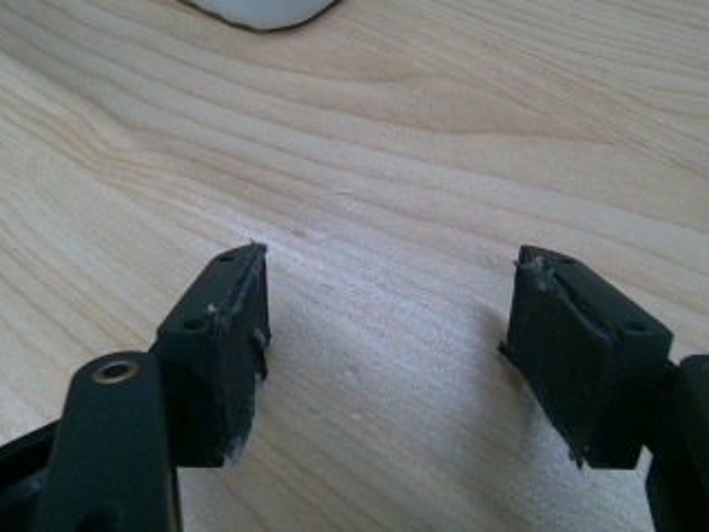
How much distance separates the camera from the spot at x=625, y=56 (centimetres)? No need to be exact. 16 centimetres.
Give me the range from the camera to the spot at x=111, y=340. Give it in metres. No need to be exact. 0.11 metres.
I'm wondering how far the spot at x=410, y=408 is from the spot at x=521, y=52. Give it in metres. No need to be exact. 0.12 metres.
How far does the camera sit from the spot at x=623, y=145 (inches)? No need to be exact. 5 inches.
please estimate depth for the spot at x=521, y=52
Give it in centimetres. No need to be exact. 16 centimetres.
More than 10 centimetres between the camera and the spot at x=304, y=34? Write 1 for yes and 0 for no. 1
